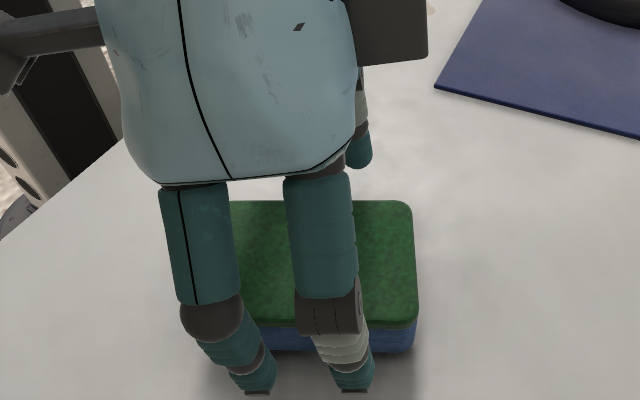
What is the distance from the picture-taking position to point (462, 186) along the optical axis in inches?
11.77

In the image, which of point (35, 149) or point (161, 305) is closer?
point (161, 305)

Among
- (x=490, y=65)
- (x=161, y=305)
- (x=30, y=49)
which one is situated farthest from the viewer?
(x=490, y=65)

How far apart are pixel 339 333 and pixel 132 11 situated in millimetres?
101

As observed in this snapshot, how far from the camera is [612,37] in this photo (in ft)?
1.21

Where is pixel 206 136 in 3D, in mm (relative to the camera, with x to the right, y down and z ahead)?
(-27, -15, 126)

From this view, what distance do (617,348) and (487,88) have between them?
0.583 ft

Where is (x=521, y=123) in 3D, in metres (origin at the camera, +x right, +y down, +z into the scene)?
(0.124, -0.047, 0.328)

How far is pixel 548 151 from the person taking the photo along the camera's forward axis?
0.31m

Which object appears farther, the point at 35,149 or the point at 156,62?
the point at 35,149

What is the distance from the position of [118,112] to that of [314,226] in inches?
35.65

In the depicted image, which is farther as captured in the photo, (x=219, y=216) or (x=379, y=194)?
(x=379, y=194)

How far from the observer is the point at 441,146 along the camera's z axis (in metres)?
0.32

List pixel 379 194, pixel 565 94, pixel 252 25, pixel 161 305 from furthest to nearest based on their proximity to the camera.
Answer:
pixel 565 94 → pixel 379 194 → pixel 161 305 → pixel 252 25

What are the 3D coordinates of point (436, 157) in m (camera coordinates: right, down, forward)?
(0.069, -0.025, 0.314)

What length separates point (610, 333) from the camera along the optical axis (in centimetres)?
23.9

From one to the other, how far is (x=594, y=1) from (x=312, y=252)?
34.2cm

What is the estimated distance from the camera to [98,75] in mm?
891

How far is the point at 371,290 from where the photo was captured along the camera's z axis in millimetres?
225

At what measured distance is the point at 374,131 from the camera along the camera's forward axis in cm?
33.2

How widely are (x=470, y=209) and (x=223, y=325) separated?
17.4 cm

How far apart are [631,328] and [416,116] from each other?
0.551ft

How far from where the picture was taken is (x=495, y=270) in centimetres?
26.3
